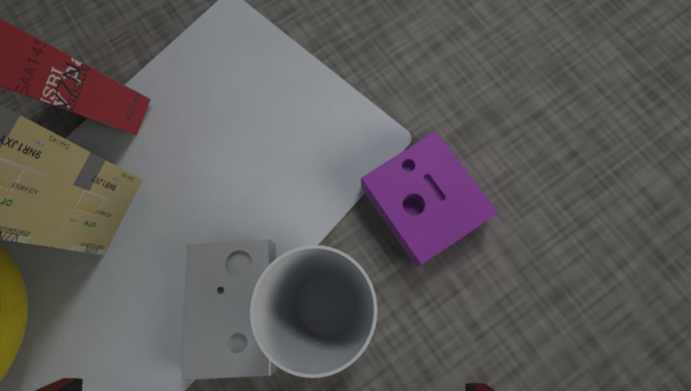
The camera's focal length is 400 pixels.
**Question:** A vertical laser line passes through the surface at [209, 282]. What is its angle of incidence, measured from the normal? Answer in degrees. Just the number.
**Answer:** 0

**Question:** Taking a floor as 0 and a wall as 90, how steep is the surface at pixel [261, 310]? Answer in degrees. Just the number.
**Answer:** 89

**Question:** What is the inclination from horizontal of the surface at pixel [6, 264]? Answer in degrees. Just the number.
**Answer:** 82

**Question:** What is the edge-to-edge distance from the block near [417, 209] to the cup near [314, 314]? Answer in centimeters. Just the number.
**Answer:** 4.1

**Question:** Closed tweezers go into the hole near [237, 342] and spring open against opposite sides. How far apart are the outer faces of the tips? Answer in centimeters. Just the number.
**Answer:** 1.3

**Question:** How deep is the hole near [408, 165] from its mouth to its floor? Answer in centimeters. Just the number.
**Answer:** 0.7

